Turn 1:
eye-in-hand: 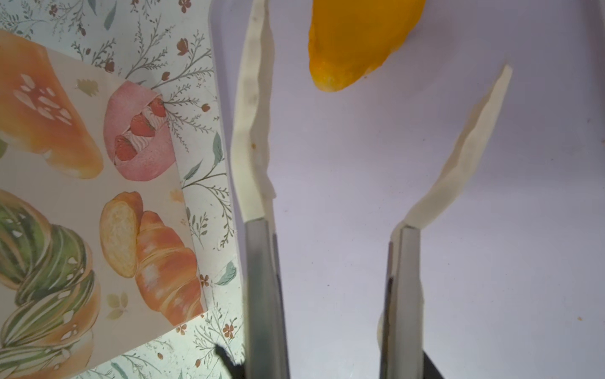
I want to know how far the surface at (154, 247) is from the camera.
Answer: Roughly 25.3 cm
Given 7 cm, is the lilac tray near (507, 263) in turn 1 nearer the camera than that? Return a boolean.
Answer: False
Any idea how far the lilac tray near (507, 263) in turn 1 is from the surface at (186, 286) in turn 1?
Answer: Roughly 25.9 cm
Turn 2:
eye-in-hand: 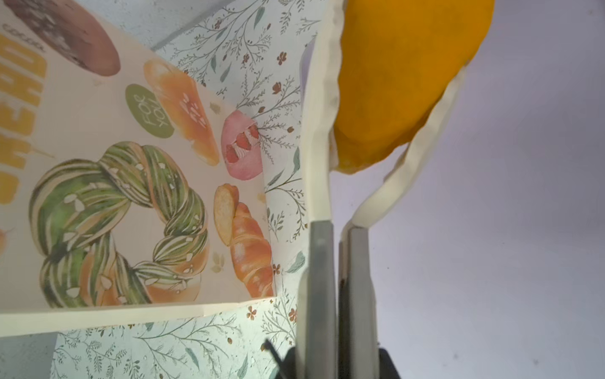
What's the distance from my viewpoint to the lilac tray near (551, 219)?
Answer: Roughly 17.8 cm
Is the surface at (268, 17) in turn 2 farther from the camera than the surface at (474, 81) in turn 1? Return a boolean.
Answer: True
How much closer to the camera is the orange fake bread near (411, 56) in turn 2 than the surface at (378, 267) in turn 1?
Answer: 9.8 cm
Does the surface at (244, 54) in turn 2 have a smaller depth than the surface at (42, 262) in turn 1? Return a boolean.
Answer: False
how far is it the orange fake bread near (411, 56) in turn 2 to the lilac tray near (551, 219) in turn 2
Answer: Roughly 16.7 cm
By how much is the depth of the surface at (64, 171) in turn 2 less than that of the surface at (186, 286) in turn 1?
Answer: 9.7 cm
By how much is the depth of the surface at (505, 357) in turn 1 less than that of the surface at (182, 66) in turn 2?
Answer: 36.7 cm
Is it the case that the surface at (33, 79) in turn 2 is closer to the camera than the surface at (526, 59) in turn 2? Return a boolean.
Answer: True
